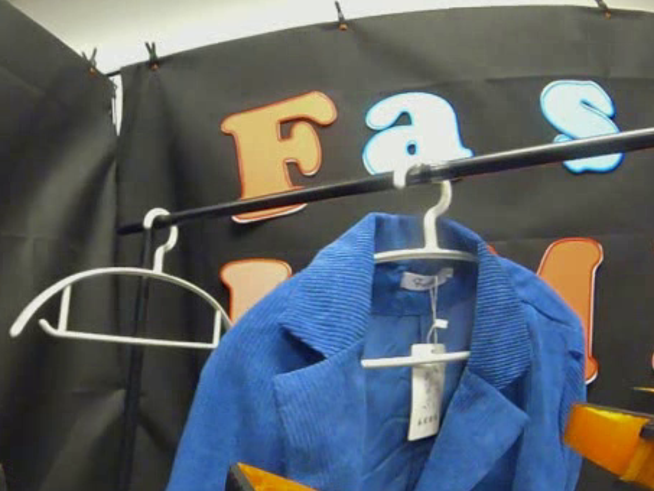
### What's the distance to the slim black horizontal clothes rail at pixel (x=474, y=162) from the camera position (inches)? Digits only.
15.5

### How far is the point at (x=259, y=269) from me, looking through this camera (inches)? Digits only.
36.9

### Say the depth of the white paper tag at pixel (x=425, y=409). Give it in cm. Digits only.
36.7

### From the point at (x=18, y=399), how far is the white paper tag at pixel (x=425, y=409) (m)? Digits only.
0.737

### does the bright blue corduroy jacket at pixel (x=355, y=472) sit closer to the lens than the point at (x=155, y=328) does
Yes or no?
Yes

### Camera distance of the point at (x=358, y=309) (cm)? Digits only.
33.3

